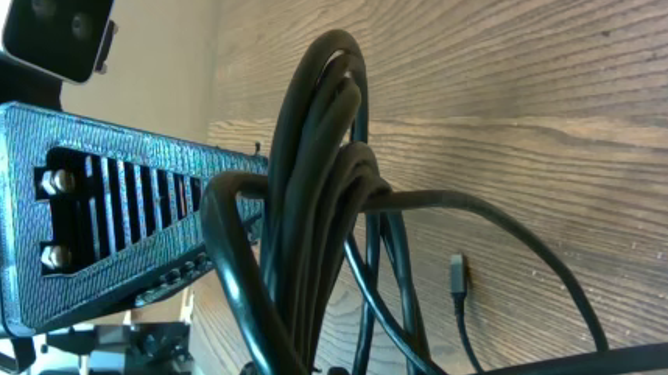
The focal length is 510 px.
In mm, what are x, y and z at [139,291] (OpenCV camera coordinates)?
(-57, 31, 145)

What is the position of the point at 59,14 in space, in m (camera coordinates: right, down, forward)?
(-0.095, -0.060, 0.172)

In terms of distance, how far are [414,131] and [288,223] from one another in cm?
34.6

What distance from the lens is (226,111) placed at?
2.694 feet

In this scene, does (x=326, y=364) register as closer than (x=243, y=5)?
Yes

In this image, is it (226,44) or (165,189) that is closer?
(165,189)

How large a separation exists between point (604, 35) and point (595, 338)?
0.544 ft

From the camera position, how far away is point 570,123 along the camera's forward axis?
0.30 metres

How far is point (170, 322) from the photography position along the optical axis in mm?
953

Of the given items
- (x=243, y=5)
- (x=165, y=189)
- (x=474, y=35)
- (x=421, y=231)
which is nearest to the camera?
(x=165, y=189)

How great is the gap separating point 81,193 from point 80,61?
0.07 m

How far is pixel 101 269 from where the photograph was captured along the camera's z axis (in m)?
0.14

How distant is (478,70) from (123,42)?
2.214 ft

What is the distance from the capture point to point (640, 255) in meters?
0.26

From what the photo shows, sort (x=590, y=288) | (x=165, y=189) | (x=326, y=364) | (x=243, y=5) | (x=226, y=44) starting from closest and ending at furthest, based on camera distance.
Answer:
(x=165, y=189) → (x=590, y=288) → (x=326, y=364) → (x=243, y=5) → (x=226, y=44)

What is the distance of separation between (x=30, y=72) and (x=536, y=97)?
0.904 feet

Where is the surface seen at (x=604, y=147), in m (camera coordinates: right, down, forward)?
(0.147, -0.022, 0.280)

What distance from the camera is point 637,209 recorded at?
0.862 ft

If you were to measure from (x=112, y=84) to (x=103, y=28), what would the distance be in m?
0.71

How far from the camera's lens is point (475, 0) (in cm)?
37.1

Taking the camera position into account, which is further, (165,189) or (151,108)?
(151,108)

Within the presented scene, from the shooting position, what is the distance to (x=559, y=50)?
1.015 feet

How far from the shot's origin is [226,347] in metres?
0.74
